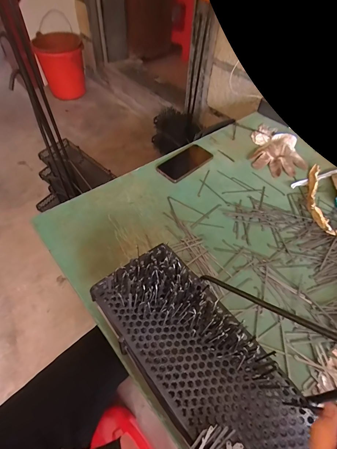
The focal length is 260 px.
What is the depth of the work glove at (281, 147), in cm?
77.9
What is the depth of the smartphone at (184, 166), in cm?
72.5
